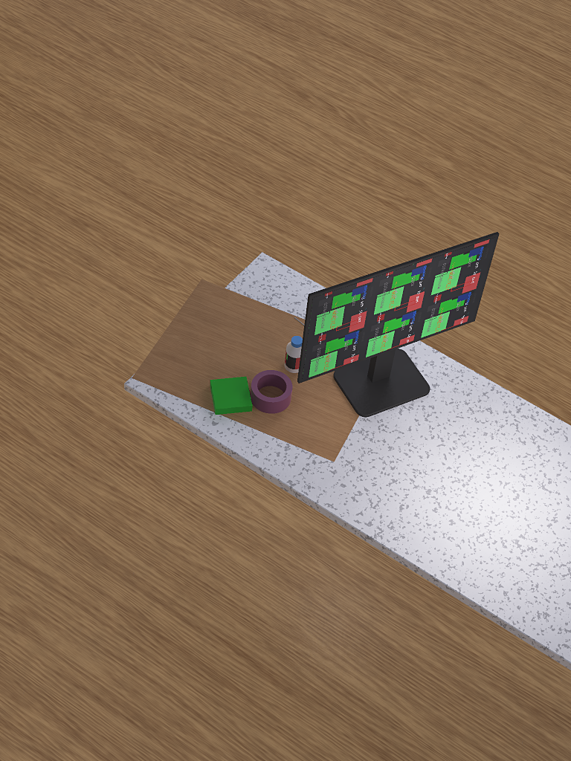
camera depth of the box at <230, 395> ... 3.4 m
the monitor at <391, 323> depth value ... 3.3 m
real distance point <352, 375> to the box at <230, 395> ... 0.3 m
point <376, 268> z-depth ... 5.0 m
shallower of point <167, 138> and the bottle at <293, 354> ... the bottle at <293, 354>
